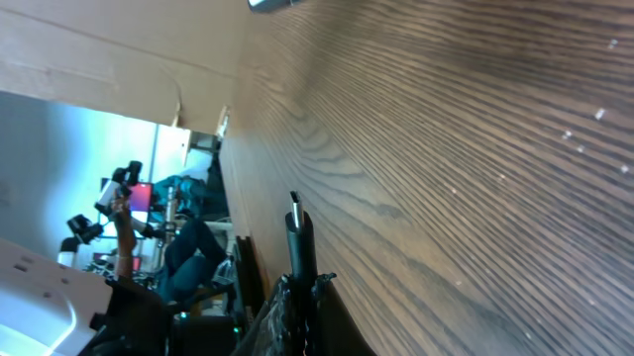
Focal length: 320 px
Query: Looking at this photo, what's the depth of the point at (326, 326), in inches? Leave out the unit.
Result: 2.5
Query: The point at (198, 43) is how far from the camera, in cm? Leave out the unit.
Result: 70.6
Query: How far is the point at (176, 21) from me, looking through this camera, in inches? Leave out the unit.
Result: 26.7
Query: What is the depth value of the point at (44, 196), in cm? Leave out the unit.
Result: 370.6
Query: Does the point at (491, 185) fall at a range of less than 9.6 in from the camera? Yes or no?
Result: yes
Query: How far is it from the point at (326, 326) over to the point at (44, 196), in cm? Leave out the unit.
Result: 482.3
